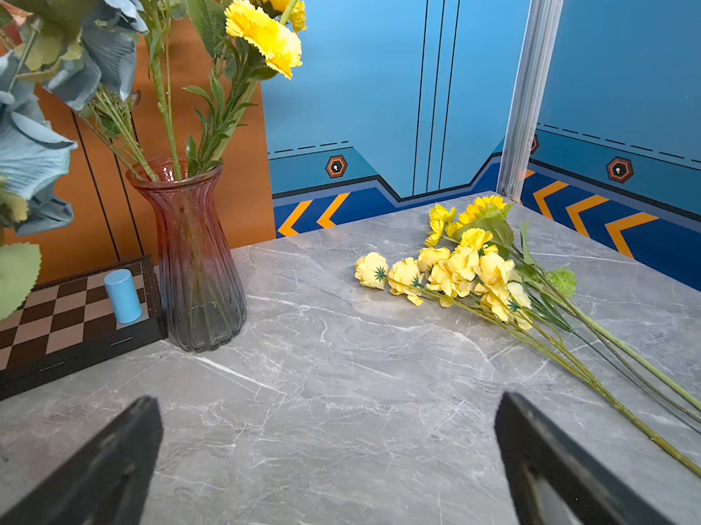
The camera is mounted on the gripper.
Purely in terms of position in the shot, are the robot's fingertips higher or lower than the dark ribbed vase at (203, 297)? Lower
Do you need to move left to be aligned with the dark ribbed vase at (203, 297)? Yes
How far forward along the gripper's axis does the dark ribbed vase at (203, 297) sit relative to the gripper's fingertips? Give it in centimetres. 26.4
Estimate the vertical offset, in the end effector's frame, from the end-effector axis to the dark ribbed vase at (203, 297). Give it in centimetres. down by 17.9
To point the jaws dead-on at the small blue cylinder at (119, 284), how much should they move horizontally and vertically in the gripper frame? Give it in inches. left by 9.9, down by 6.7
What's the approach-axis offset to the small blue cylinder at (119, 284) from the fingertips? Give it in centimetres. 27.5
